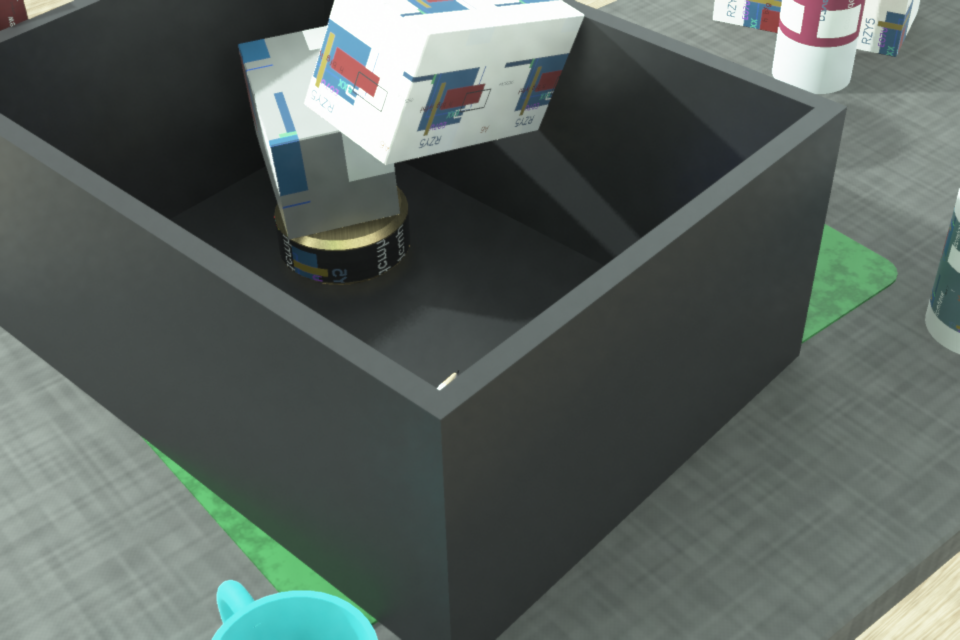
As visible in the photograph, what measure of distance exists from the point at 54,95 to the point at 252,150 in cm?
17.0

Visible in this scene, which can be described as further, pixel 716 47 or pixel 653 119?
pixel 716 47

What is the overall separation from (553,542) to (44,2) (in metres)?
2.648

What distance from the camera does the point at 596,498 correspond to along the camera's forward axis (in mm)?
647

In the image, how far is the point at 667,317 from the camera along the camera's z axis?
0.617 metres

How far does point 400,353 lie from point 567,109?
0.584 feet

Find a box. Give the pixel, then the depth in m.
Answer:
[439,71], 0.669 m

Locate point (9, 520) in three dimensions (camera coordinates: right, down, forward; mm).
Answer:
(-248, 105, 693)

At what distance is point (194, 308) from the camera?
1.983 ft

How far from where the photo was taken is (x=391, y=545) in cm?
58.7

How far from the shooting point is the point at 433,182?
0.916 meters

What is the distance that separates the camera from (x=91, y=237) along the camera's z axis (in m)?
0.645

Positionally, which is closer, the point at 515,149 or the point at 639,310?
the point at 639,310

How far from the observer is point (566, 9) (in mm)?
743

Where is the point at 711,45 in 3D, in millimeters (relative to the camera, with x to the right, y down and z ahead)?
(187, -222, 1067)

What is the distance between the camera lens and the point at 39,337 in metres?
0.771

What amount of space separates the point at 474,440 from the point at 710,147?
28.0 cm
